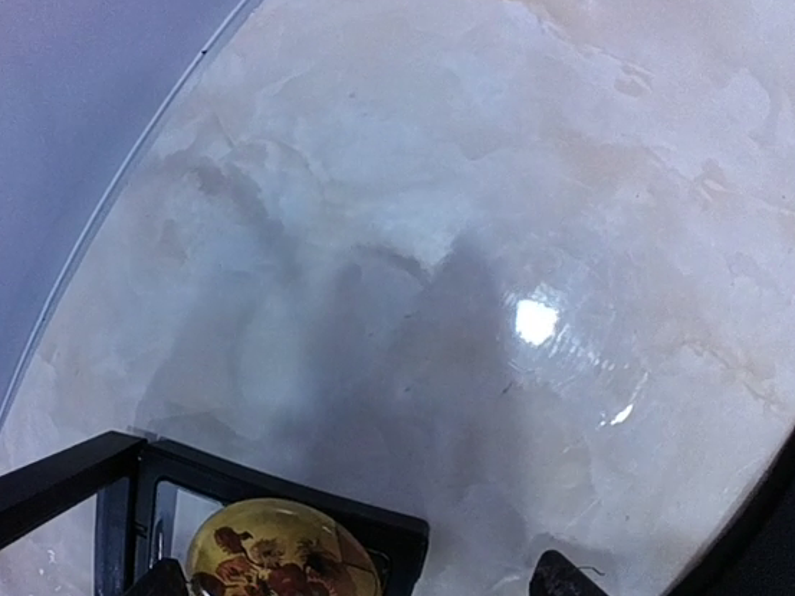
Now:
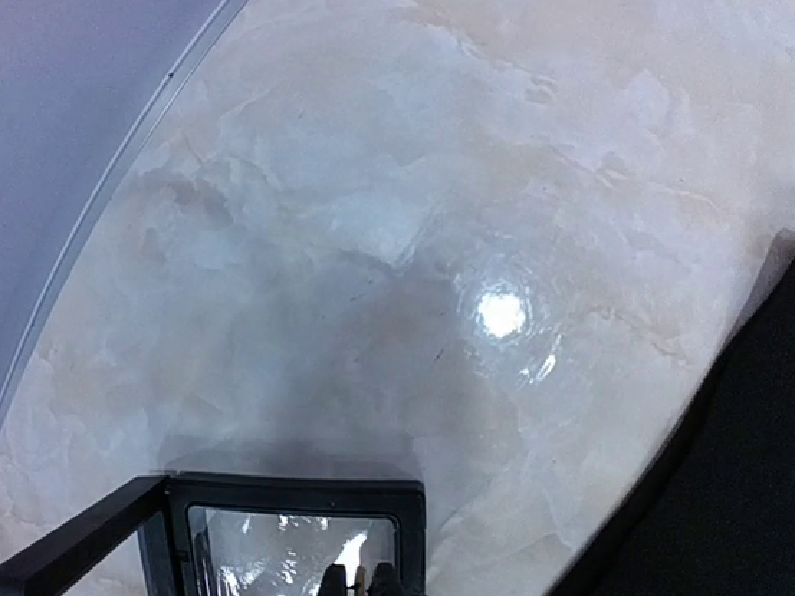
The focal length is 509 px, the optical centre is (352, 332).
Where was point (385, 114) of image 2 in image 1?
[453, 97]
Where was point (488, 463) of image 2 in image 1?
[552, 516]
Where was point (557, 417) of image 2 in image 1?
[635, 466]
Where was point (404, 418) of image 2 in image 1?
[460, 461]
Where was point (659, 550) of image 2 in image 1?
out of view
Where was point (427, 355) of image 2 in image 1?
[492, 388]
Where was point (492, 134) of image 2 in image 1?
[578, 128]
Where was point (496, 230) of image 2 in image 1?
[581, 242]
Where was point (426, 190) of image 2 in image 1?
[499, 189]
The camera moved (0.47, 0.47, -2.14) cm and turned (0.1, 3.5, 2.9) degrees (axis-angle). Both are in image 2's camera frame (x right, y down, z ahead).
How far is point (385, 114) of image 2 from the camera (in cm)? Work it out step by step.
Match in image 1: (453, 97)
Lens distortion: too large to triangulate
Depth ≈ 12.6 cm
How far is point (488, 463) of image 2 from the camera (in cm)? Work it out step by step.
Match in image 1: (552, 516)
Lens distortion: too large to triangulate
Depth ≈ 12.3 cm
